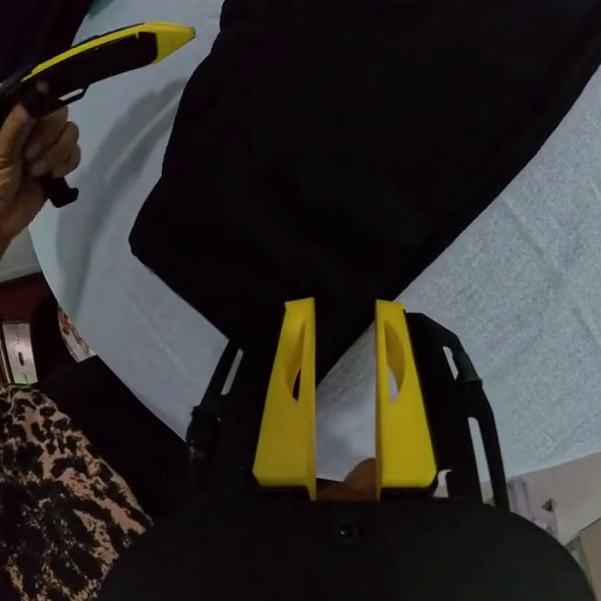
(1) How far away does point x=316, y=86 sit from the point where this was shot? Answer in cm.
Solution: 17.2
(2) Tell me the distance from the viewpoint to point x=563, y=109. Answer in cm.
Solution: 11.3
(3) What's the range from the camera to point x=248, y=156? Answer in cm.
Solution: 21.0
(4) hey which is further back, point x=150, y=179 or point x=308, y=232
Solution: point x=150, y=179
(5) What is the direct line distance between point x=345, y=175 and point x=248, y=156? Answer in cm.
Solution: 8.1
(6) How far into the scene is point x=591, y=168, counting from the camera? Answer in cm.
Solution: 12.0
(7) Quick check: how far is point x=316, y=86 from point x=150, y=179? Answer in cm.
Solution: 19.5
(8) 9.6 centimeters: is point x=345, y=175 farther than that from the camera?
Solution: Yes.
